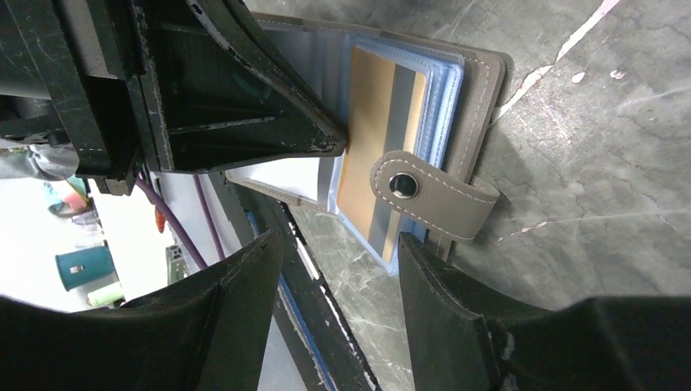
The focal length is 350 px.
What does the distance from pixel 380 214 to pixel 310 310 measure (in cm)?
15.3

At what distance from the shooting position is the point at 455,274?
3.77 inches

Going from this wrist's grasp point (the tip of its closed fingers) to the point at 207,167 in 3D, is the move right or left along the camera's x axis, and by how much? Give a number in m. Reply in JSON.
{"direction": "left", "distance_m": 0.057}

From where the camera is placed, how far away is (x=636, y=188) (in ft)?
0.304

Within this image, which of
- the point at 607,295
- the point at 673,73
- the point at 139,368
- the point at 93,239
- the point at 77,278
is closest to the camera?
the point at 139,368

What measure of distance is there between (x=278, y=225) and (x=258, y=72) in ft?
0.581

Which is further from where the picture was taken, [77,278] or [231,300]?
[77,278]

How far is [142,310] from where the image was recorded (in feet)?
0.218

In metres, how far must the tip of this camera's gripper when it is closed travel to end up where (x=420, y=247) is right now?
0.041

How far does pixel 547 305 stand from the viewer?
0.121 meters

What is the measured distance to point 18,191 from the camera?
2558 mm

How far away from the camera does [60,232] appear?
250.6cm

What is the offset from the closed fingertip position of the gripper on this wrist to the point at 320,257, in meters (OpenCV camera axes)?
(-0.016, 0.026, 0.096)

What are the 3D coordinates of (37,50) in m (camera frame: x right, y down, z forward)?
(-0.085, -0.039, 0.094)

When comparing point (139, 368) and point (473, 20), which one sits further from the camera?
point (473, 20)

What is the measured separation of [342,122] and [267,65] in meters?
0.049

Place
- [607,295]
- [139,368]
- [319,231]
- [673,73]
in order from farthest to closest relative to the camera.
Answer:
[319,231] > [607,295] > [673,73] > [139,368]

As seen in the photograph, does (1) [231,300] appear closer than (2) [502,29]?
Yes

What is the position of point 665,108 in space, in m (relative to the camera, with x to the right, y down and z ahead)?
(0.076, -0.021, 0.085)

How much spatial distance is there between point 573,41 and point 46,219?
332.7 cm

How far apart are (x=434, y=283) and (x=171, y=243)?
2.621 ft

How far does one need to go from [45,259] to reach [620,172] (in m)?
3.183

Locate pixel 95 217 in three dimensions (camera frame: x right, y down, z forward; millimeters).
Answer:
(-1937, 175, 2647)

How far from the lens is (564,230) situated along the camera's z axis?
0.110 metres

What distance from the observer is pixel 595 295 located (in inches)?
4.24

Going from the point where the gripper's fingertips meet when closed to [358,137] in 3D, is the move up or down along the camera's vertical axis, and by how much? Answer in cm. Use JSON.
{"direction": "up", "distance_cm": 4.5}

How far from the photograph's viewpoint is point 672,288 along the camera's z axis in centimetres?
9.2
